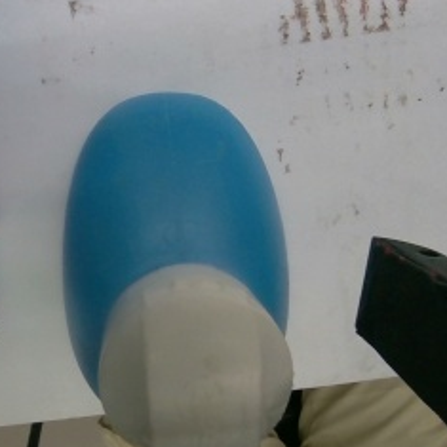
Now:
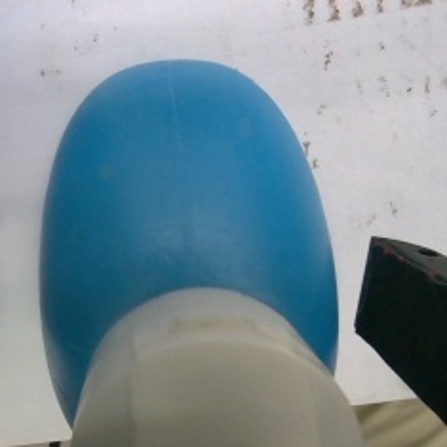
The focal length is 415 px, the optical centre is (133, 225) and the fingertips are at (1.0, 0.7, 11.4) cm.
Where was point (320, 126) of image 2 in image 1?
[292, 135]
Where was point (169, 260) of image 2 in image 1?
[166, 244]
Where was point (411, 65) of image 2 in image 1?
[372, 84]
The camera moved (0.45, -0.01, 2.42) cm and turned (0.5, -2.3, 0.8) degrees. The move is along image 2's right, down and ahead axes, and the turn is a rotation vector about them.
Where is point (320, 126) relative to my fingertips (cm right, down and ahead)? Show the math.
Same point in image 1: (292, 135)
Lens distortion: small
Without the rotation = (292, 135) rotated by (-0.5, 2.3, -0.8) degrees = (310, 135)
Disparity in x = 310 - 320 = -10 px
Pixels from centre = 310 - 133 = 177 px
Depth = (focal length · move right - pixels from centre · move ahead) / disparity = (415 · 0.45 - 177 · 2.42) / (-10) = (186.75 - 428.34) / (-10) = -241.59 / (-10) = 24.2 cm
Right of the camera ≈ 11.0 cm
Down from the camera ≈ -5.8 cm
From the fingertips = (right, down, depth) - fingertips = (11.0, -5.8, 24.2) - (1.0, 0.7, 11.4) = (10.0, -6.5, 12.8) cm
Would the fingertips close on that exact spot? no
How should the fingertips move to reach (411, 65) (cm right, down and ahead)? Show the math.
Same point in image 1: (372, 84)
Lens distortion: small
Without the rotation = (372, 84) rotated by (-0.5, 2.3, -0.8) degrees = (392, 81)
Disparity in x = 392 - 411 = -19 px
Pixels from centre = 392 - 133 = 259 px
Depth = (focal length · move right - pixels from centre · move ahead) / disparity = (415 · 0.45 - 259 · 2.42) / (-19) = (186.75 - 626.78) / (-19) = -440.03 / (-19) = 23.2 cm
Right of the camera ≈ 15.8 cm
Down from the camera ≈ -9.0 cm
From the fingertips = (right, down, depth) - fingertips = (15.8, -9.0, 23.2) - (1.0, 0.7, 11.4) = (14.8, -9.7, 11.8) cm
Would the fingertips close on that exact spot? no
